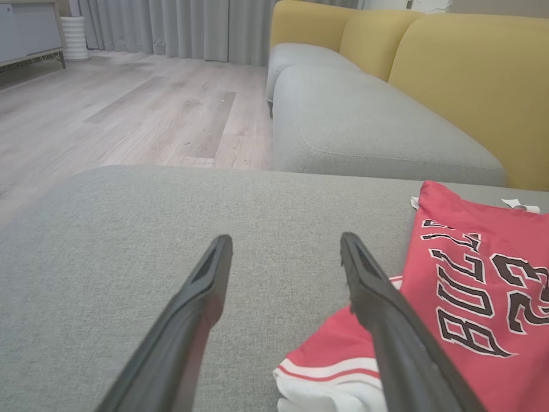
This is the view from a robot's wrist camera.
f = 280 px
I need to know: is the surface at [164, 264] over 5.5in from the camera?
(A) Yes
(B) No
(A) Yes
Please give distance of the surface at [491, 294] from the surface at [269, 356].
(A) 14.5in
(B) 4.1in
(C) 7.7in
(C) 7.7in
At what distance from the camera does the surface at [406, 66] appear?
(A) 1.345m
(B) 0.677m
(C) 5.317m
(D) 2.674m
(A) 1.345m
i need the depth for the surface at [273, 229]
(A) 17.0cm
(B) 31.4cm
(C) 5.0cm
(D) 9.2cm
(B) 31.4cm
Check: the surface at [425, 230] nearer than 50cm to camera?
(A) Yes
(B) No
(A) Yes
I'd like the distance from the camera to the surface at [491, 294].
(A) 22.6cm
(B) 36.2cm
(A) 22.6cm
